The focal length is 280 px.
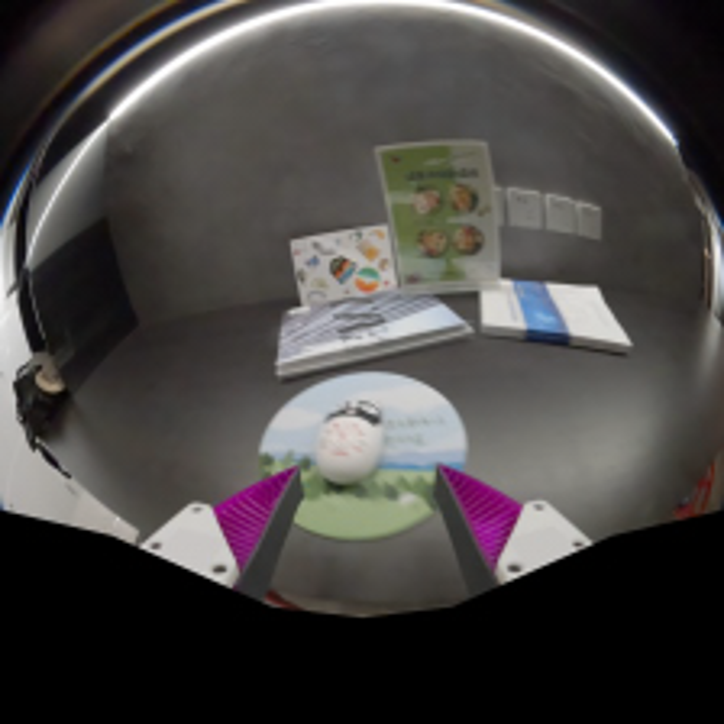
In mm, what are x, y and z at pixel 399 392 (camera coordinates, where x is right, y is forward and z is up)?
(44, 341, -38)

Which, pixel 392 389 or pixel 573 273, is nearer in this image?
pixel 392 389

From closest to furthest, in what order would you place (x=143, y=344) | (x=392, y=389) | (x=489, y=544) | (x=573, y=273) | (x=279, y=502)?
1. (x=489, y=544)
2. (x=279, y=502)
3. (x=392, y=389)
4. (x=573, y=273)
5. (x=143, y=344)

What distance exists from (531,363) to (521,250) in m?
0.348

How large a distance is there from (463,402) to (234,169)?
68.4 cm

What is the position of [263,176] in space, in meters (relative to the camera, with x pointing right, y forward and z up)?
(-0.226, 0.513, 0.422)

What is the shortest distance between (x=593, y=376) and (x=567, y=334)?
8.9cm

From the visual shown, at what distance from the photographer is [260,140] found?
460 mm

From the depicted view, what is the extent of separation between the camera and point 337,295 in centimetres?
59.9

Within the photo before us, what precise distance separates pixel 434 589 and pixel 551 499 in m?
0.131

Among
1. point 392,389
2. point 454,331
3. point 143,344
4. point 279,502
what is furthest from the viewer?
point 143,344

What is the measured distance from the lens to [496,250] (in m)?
0.488

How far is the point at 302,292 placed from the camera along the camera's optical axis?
1.945 feet

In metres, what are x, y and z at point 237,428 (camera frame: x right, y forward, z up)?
(-0.159, 0.328, -0.085)

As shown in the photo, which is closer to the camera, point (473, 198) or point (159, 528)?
point (159, 528)

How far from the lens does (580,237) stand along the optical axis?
484 mm

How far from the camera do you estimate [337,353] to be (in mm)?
405

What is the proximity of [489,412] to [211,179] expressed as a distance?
75.9cm

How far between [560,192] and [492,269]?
0.981 feet

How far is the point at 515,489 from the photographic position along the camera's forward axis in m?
0.210

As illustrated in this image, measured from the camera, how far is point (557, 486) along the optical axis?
0.197 metres

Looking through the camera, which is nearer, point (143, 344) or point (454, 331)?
point (454, 331)

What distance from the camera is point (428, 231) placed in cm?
49.2
